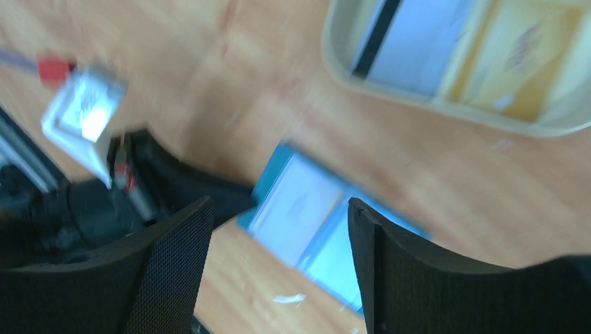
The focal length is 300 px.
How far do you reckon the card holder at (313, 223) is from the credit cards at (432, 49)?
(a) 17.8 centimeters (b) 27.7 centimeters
(a) 17.8 centimeters
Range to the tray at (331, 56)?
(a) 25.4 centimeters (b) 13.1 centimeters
(a) 25.4 centimeters
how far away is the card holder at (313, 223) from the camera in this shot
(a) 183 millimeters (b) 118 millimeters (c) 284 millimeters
(c) 284 millimeters
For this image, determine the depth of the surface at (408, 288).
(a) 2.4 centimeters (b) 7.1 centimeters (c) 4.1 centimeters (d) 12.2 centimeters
(b) 7.1 centimeters
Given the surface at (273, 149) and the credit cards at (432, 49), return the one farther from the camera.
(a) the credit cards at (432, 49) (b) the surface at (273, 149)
(b) the surface at (273, 149)
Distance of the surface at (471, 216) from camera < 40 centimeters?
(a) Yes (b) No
(a) Yes
